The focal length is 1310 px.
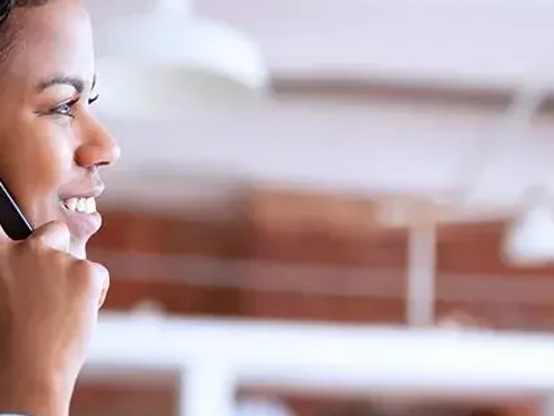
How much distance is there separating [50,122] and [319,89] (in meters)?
5.08

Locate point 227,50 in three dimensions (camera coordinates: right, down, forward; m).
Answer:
(-0.09, -0.29, 2.46)

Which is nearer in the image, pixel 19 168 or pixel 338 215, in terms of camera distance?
pixel 19 168

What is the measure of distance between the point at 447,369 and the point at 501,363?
0.40 feet

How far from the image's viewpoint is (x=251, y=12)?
5.14m

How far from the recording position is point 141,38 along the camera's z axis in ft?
7.94

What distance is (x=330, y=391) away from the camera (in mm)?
3209

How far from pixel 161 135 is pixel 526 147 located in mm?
1818

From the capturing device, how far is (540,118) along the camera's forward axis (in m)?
6.46

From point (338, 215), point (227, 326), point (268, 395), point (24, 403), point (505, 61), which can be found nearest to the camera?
point (24, 403)

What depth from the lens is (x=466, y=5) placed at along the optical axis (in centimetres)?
503

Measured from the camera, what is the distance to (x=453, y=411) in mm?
7848

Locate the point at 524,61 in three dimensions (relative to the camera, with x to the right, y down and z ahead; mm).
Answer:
(1033, -612, 5539)

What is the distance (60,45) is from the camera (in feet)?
3.42

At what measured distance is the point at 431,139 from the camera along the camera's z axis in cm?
641

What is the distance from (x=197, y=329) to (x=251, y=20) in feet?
8.43

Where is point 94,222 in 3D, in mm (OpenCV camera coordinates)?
(-150, 12, 1072)

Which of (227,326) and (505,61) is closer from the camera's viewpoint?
(227,326)

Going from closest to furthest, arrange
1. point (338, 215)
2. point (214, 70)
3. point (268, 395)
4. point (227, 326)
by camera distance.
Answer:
point (214, 70), point (227, 326), point (268, 395), point (338, 215)

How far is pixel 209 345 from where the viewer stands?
9.35ft

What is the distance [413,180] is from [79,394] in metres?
1.99

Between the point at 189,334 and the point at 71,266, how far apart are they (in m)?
1.91

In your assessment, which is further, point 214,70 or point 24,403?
point 214,70
